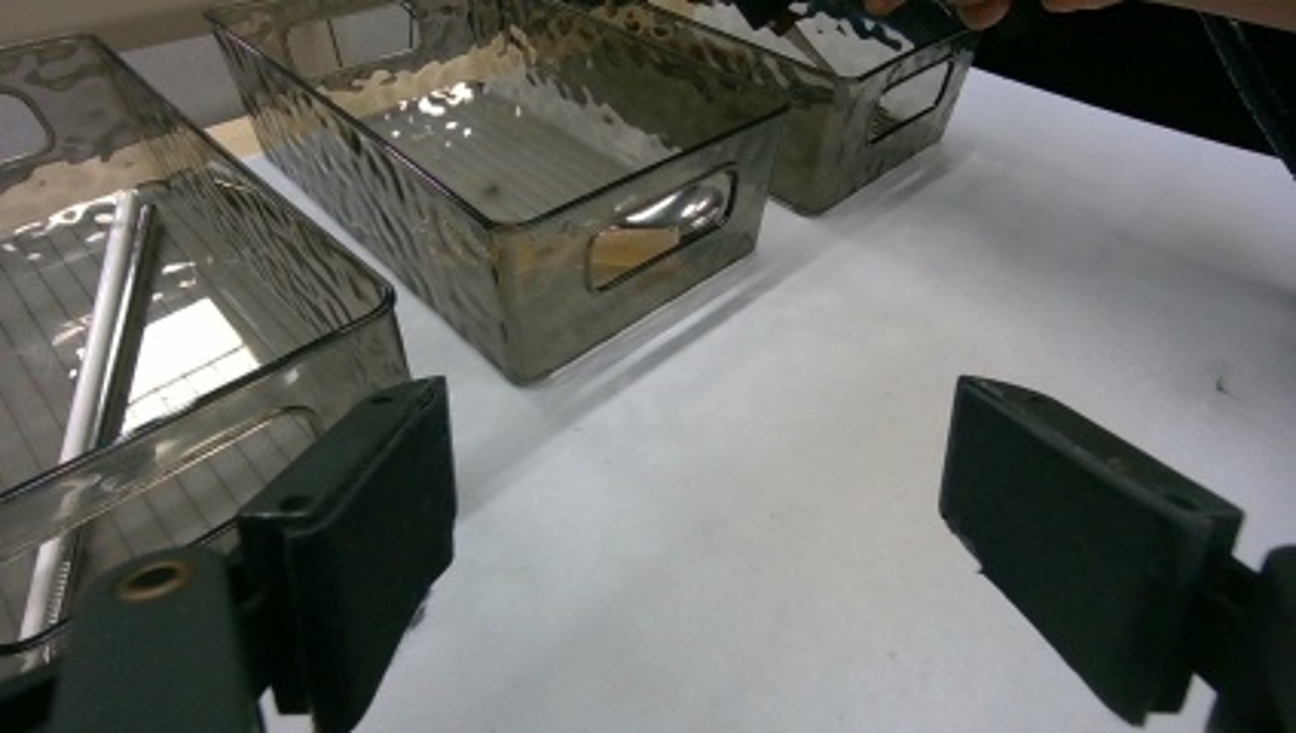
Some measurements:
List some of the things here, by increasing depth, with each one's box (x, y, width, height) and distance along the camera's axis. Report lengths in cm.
- silver metal rod: [21, 189, 117, 449], 19.2 cm
- gray transparent plastic bin: [0, 37, 410, 641], 27.8 cm
- gray transparent plastic bin: [572, 0, 406, 214], 32.1 cm
- gray transparent plastic bin: [208, 0, 578, 382], 37.2 cm

